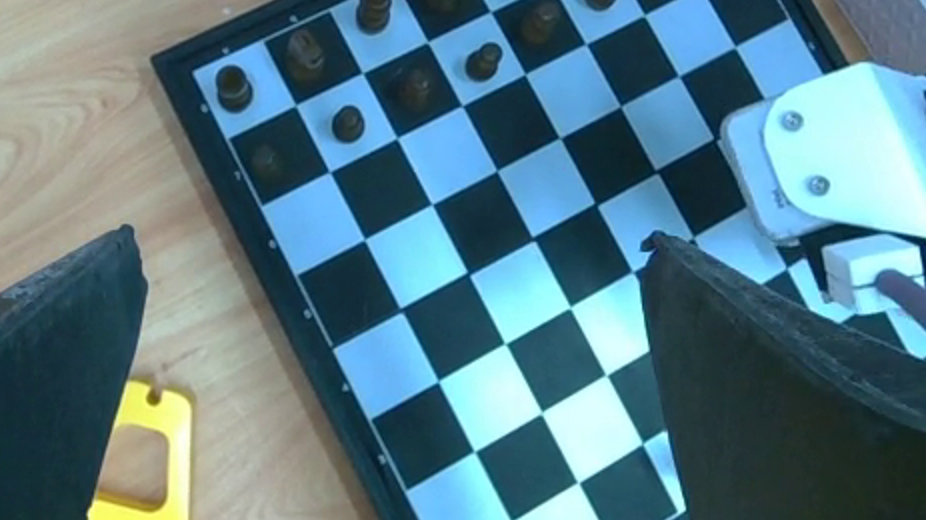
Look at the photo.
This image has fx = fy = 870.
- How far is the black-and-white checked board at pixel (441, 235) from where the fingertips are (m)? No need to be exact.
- 0.26 m
